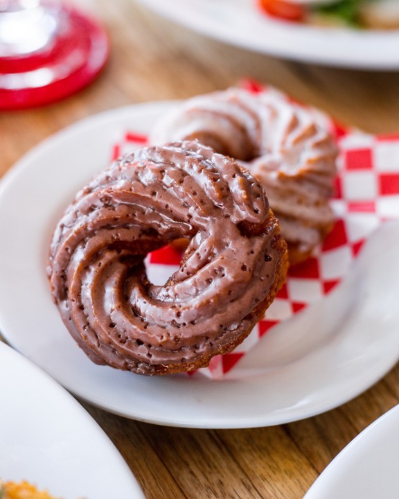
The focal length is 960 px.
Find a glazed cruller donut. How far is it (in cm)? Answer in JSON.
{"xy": [201, 277], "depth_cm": 33.3}
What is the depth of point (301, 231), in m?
0.41
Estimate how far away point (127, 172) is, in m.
0.35
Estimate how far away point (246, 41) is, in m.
0.50
